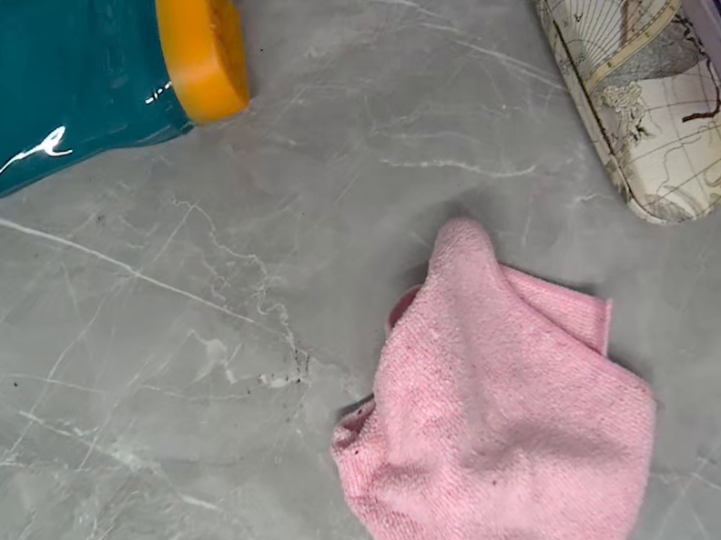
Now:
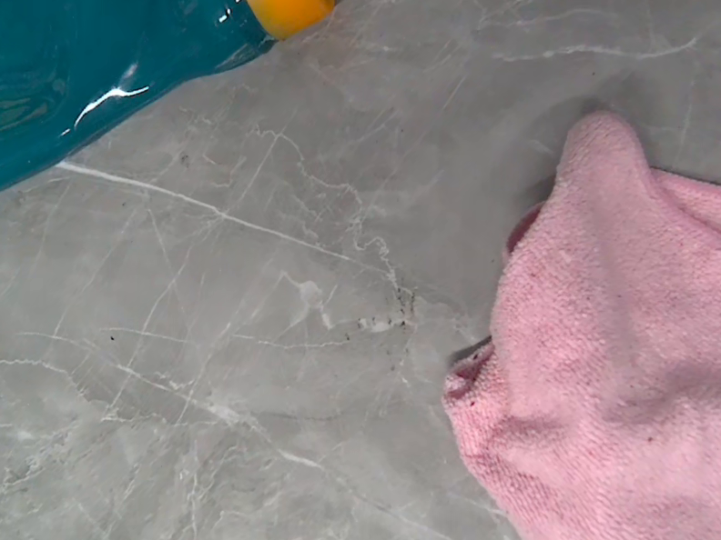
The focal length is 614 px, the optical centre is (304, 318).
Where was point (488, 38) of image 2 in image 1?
[375, 145]
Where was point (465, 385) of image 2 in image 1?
[351, 436]
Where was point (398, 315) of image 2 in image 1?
[294, 373]
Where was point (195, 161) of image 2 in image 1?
[111, 222]
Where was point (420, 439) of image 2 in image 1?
[309, 483]
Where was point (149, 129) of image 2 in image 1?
[67, 188]
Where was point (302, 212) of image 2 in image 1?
[211, 277]
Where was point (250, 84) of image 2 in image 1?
[169, 158]
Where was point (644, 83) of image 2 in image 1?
[494, 196]
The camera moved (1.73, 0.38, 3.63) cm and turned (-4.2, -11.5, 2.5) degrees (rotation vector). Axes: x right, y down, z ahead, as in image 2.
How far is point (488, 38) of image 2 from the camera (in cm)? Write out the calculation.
Same point in image 1: (375, 145)
Lens distortion: small, but non-square pixels can throw off triangulation
Depth by eye ~ 29.1 cm
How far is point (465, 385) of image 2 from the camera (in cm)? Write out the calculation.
Same point in image 1: (351, 436)
Lens distortion: small, but non-square pixels can throw off triangulation
Depth by eye ~ 26.7 cm
